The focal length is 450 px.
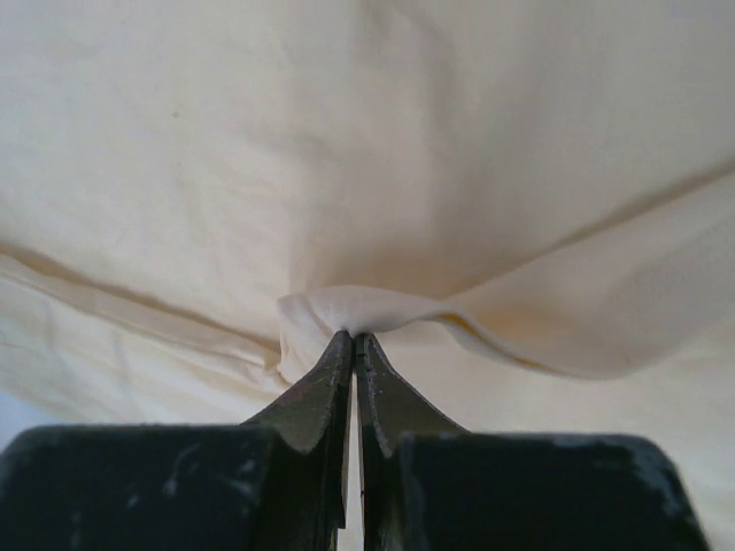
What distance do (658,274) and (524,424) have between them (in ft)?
0.26

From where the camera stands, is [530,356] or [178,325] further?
[178,325]

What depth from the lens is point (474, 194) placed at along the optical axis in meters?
0.15

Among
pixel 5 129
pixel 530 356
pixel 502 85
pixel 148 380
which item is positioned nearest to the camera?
pixel 502 85

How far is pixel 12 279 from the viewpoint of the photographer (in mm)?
296

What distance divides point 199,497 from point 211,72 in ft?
0.59

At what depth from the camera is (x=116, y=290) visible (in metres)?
0.26

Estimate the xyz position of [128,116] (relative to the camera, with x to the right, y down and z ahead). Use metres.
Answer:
(-0.108, -0.073, 0.201)

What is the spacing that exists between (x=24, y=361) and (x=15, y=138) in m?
0.18

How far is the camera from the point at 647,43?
120 millimetres

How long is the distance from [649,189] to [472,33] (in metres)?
0.07

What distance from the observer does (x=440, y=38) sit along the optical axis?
139 millimetres

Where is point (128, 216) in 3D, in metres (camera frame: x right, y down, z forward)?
(-0.122, -0.032, 0.227)

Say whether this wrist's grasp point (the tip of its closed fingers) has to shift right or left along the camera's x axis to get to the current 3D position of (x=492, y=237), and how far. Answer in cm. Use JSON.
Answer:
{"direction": "right", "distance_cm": 4.8}

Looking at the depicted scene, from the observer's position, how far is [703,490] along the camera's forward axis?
16.8 centimetres

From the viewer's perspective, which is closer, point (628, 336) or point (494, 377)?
point (628, 336)

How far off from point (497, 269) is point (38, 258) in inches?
10.79

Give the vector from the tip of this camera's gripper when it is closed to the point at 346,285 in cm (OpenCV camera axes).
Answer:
(-0.5, -1.8, 4.2)

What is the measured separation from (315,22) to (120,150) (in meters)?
0.12

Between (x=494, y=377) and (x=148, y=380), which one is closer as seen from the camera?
(x=494, y=377)

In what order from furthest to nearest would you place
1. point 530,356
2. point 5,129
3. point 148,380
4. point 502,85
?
point 148,380 → point 5,129 → point 530,356 → point 502,85

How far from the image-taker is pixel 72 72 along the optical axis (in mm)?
203

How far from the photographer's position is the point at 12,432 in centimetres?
40.2

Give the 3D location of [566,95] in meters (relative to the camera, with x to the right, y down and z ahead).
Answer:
(0.059, -0.055, 0.133)

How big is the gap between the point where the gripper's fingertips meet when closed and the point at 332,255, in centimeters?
5.1

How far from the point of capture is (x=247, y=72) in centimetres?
17.0

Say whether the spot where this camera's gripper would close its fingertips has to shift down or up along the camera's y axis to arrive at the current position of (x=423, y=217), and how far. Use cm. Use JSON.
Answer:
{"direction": "up", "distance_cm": 4.3}
